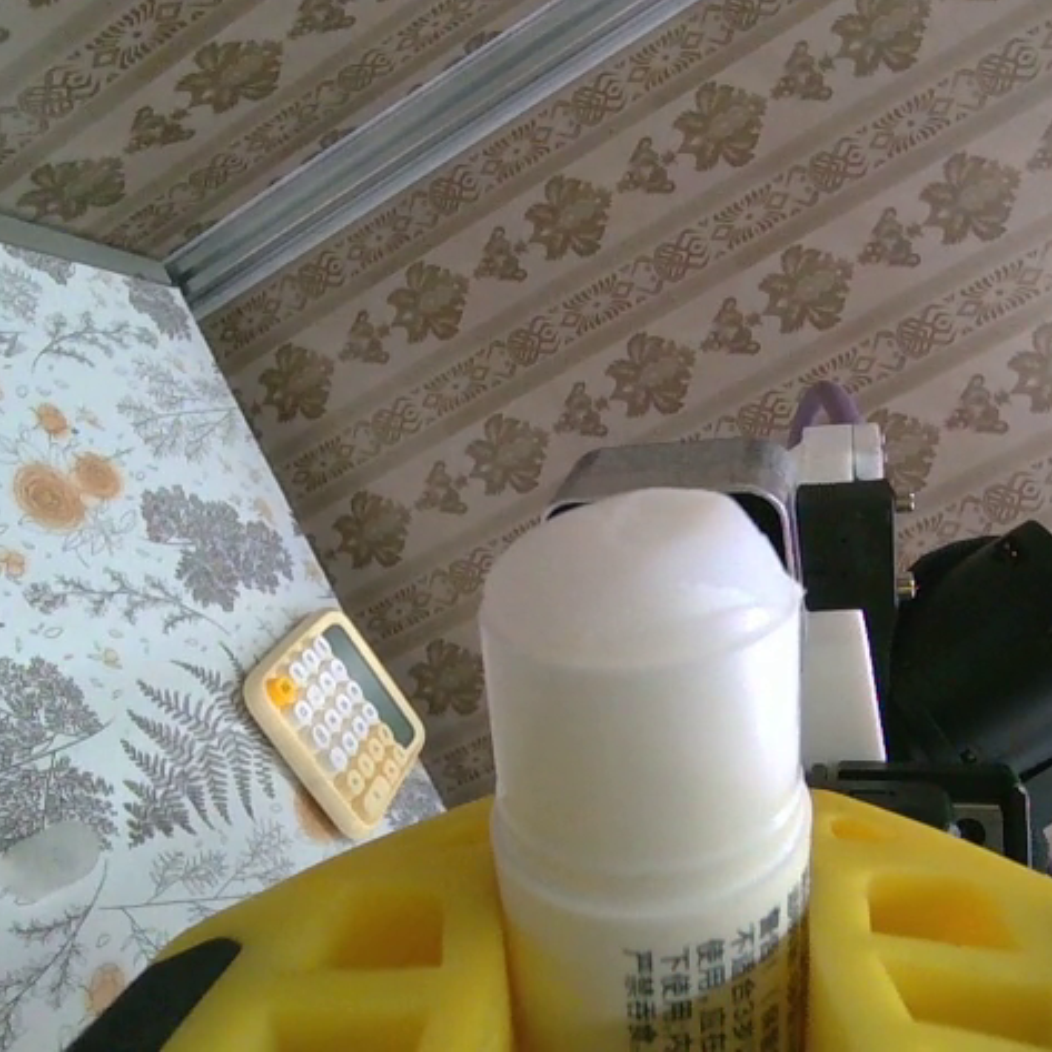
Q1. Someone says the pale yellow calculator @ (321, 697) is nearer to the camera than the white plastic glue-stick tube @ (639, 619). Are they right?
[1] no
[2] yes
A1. [1]

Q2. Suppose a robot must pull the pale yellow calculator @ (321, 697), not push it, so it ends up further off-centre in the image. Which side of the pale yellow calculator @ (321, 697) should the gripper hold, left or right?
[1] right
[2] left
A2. [2]

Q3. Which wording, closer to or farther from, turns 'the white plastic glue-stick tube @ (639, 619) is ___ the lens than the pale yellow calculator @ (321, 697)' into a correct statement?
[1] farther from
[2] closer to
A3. [2]

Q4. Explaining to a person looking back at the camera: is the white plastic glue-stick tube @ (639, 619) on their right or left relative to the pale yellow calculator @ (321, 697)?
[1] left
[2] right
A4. [1]

